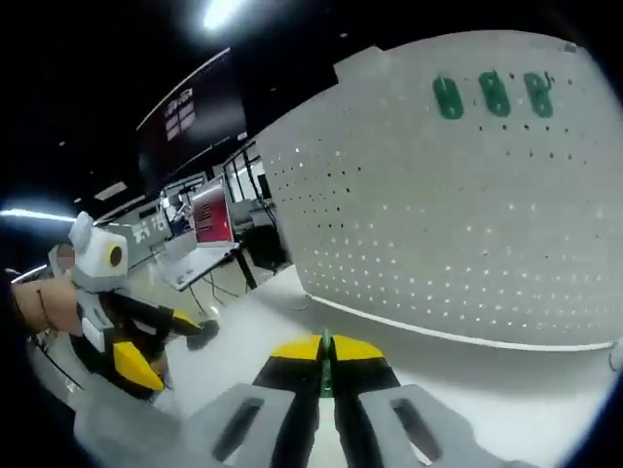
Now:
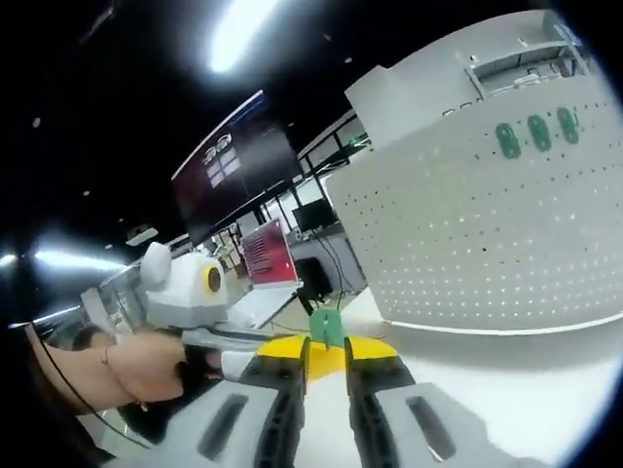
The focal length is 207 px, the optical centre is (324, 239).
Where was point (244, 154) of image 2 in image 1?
[201, 109]
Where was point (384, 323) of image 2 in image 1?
[306, 296]
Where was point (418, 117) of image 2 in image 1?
hidden
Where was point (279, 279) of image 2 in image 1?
[218, 238]
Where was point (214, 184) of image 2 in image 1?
[170, 137]
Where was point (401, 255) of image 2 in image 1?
[318, 221]
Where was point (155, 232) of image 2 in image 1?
[123, 186]
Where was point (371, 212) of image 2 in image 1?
[292, 170]
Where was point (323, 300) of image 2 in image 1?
[275, 270]
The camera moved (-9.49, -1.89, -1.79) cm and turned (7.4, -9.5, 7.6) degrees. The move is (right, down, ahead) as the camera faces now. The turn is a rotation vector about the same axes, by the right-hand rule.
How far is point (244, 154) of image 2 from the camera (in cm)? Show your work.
In image 1: (201, 109)
Lens distortion: too large to triangulate
Depth ≈ 59.7 cm
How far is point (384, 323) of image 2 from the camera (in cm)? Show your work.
In image 1: (306, 296)
Lens distortion: too large to triangulate
Depth ≈ 47.5 cm
